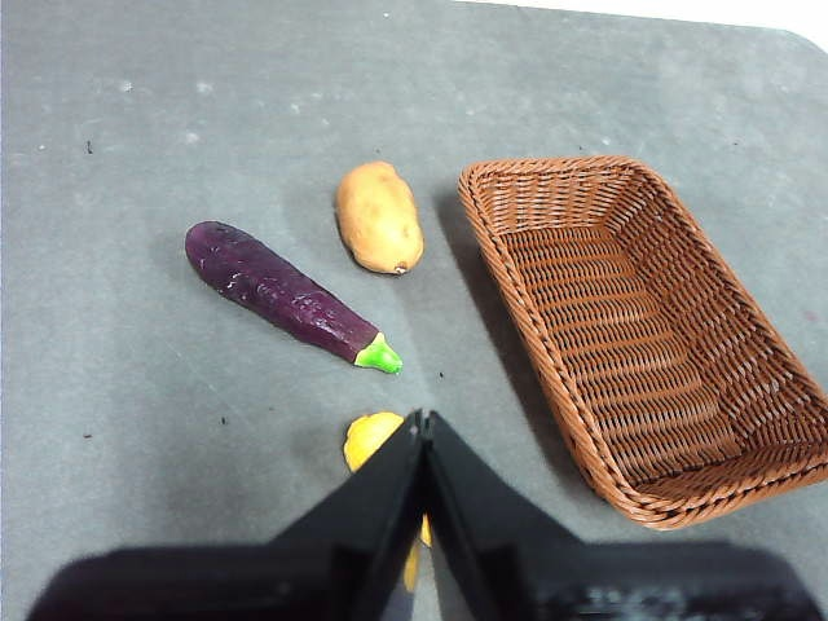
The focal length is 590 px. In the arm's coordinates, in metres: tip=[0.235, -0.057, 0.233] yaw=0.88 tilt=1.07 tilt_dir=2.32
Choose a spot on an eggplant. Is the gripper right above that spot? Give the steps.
Eggplant: pixel (228, 258)
Going straight down, the gripper lands: below the image
Offset right in the image: about -0.091 m
Offset up in the image: about 0.214 m
Image right, in the arm's axes = (cos(yaw), sin(yaw)) = (cos(0.88), sin(0.88)) = (0.637, 0.771)
Image up, in the arm's axes = (-sin(yaw), cos(yaw)) = (-0.771, 0.637)
Move = offset right * image right + offset up * image up = -0.091 * (0.637, 0.771) + 0.214 * (-0.771, 0.637) = (-0.223, 0.066) m
New position = tip + move = (0.235, -0.057) + (-0.223, 0.066) = (0.012, 0.009) m
Distance to move = sqrt((-0.223)^2 + 0.066^2) = 0.233 m
Lined up (within 0.02 m)? 0.233 >= 0.02, so no
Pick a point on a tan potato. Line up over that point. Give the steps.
Tan potato: pixel (381, 232)
Going straight down, the gripper lands: below the image
Offset right in the image: about 0.009 m
Offset up in the image: about 0.253 m
Image right, in the arm's axes = (cos(yaw), sin(yaw)) = (cos(0.88), sin(0.88)) = (0.637, 0.771)
Image up, in the arm's axes = (-sin(yaw), cos(yaw)) = (-0.771, 0.637)
Move = offset right * image right + offset up * image up = 0.009 * (0.637, 0.771) + 0.253 * (-0.771, 0.637) = (-0.189, 0.168) m
New position = tip + move = (0.235, -0.057) + (-0.189, 0.168) = (0.046, 0.111) m
Distance to move = sqrt((-0.189)^2 + 0.168^2) = 0.253 m
Lined up already (within 0.02 m)? 0.253 >= 0.02, so no
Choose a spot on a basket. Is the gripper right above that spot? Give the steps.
Basket: pixel (691, 417)
Going straight down, the gripper lands: below the image
Offset right in the image: about 0.248 m
Offset up in the image: about 0.150 m
Image right, in the arm's axes = (cos(yaw), sin(yaw)) = (cos(0.88), sin(0.88)) = (0.637, 0.771)
Image up, in the arm's axes = (-sin(yaw), cos(yaw)) = (-0.771, 0.637)
Move = offset right * image right + offset up * image up = 0.248 * (0.637, 0.771) + 0.150 * (-0.771, 0.637) = (0.042, 0.287) m
New position = tip + move = (0.235, -0.057) + (0.042, 0.287) = (0.277, 0.230) m
Distance to move = sqrt(0.042^2 + 0.287^2) = 0.290 m
Lined up (within 0.02 m)? 0.290 >= 0.02, so no
